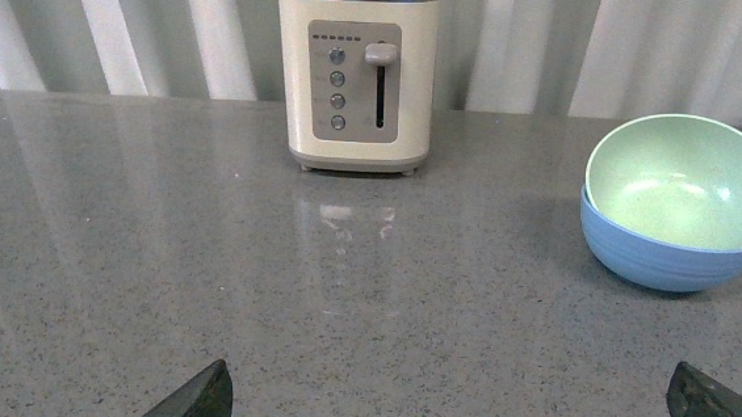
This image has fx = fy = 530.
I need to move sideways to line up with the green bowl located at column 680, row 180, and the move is 22.3 centimetres right.
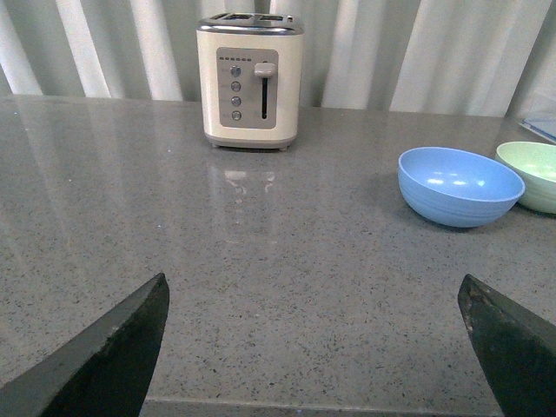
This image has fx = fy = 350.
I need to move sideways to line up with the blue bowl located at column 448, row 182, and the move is 20.8 centimetres right.
